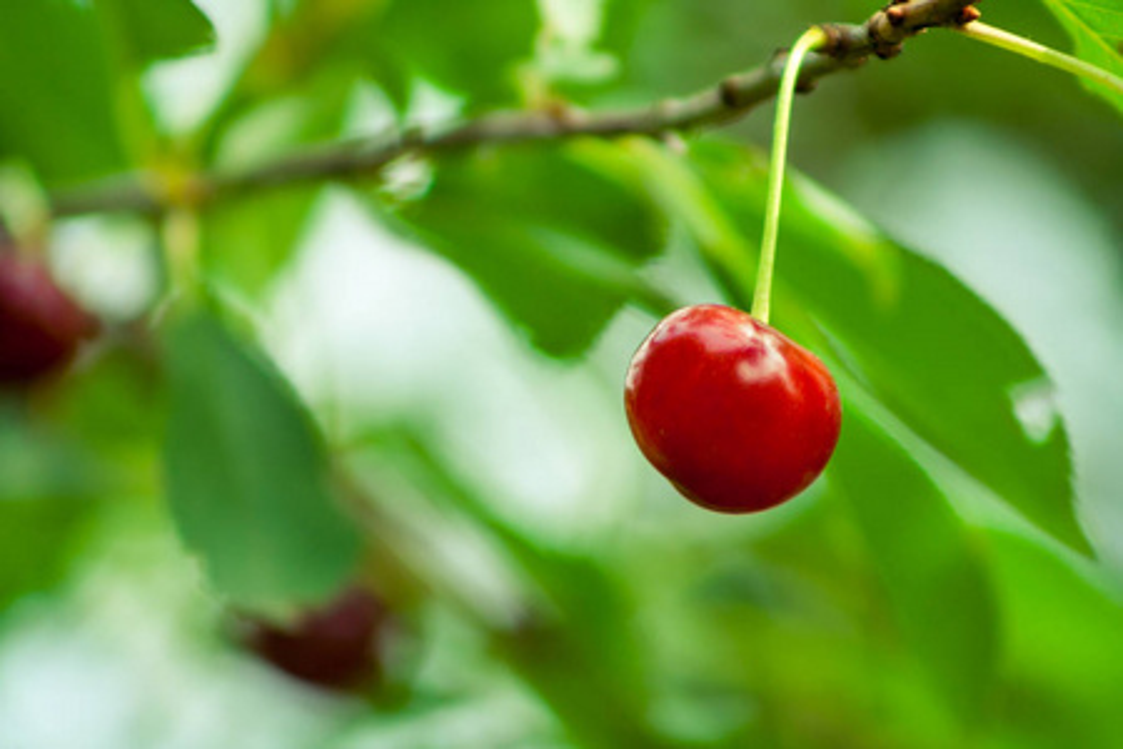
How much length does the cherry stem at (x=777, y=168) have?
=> 2.5 cm.
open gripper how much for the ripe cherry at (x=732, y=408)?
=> 1.8 cm.
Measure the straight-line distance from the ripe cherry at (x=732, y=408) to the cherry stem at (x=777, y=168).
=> 2.3 cm.
